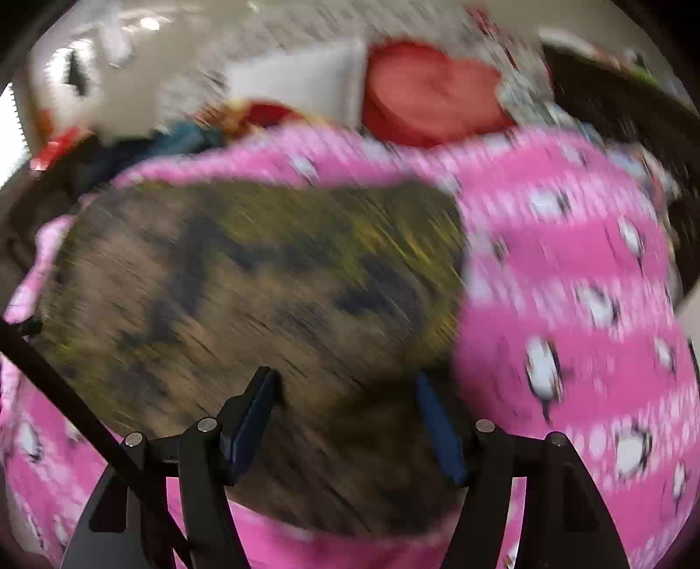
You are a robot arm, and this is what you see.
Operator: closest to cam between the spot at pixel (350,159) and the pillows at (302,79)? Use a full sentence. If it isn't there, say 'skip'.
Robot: In the comparison between the spot at pixel (350,159) and the pillows at (302,79), the closer to the camera is the spot at pixel (350,159).
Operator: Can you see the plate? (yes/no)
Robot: No.
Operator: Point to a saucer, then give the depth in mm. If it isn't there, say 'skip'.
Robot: skip
